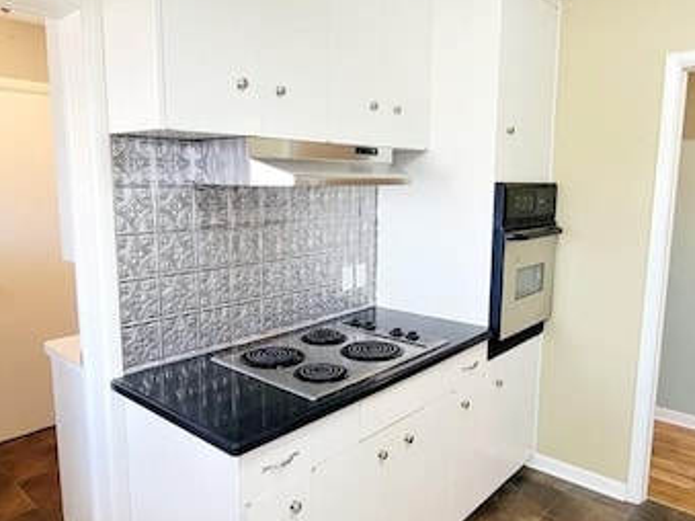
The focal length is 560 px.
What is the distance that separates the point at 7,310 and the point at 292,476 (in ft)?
7.72

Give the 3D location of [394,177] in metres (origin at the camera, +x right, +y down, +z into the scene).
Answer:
(0.18, -0.32, 2.16)

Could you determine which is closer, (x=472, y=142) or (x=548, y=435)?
(x=472, y=142)

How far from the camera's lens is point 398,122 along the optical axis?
2326 mm

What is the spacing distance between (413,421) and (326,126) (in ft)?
3.62

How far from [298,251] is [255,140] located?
767 millimetres

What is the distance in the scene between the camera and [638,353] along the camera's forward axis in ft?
8.53

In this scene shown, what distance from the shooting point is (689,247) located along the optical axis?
3.43m

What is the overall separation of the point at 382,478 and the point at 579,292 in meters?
1.43

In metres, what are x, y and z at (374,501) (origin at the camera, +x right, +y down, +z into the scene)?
(0.09, 0.81, 1.90)

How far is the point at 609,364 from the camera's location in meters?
2.69

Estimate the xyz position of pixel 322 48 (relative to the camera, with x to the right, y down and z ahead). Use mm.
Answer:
(-86, -738, 1966)

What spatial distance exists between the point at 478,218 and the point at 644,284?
84 centimetres

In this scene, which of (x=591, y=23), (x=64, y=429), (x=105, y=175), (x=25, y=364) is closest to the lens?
(x=105, y=175)

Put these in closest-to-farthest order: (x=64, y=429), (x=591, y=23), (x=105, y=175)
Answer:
(x=105, y=175) → (x=64, y=429) → (x=591, y=23)

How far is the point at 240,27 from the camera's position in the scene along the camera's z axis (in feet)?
5.61

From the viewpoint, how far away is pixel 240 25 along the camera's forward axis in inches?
67.3

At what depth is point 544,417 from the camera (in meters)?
2.93

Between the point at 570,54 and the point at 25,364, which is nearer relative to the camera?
the point at 570,54

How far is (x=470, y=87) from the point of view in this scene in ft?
7.73

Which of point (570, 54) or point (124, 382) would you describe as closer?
point (124, 382)

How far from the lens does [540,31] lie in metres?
2.51

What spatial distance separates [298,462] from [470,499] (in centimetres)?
117
